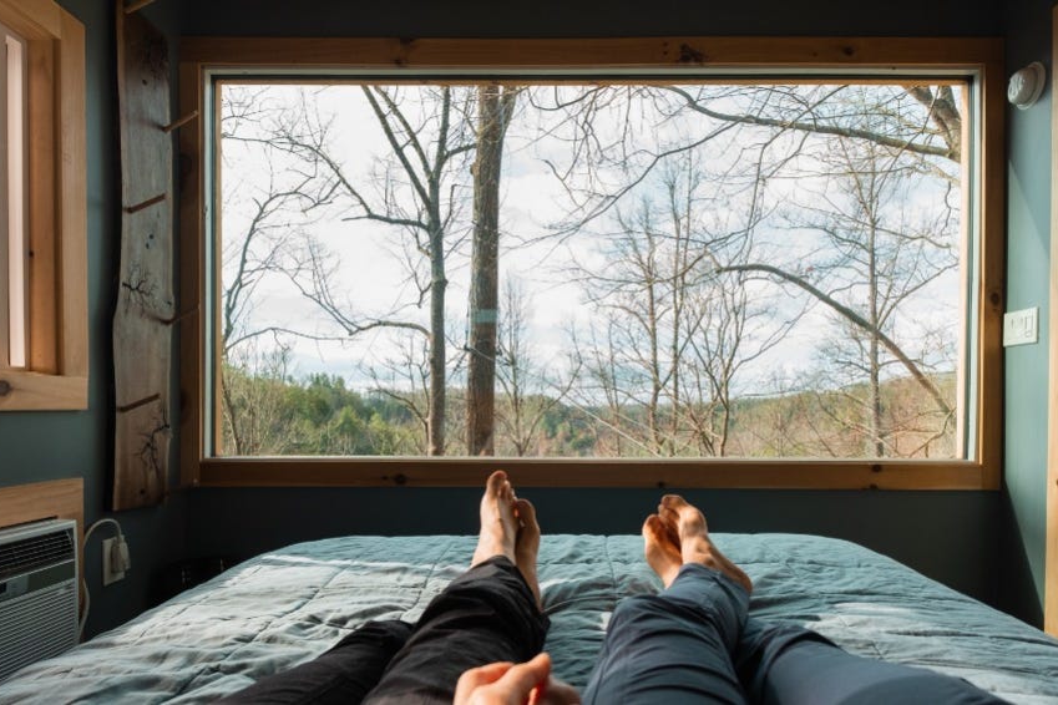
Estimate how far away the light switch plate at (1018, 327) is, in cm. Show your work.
Endpoints: (1020, 309), (1020, 345)
Physical size ≈ 11.7 cm
Apparent size = 345 - 309 = 36 px
Focal length ≈ 720 px
Distance = focal length · physical size / apparent size = 720 · 11.7 / 36 = 234.0 cm
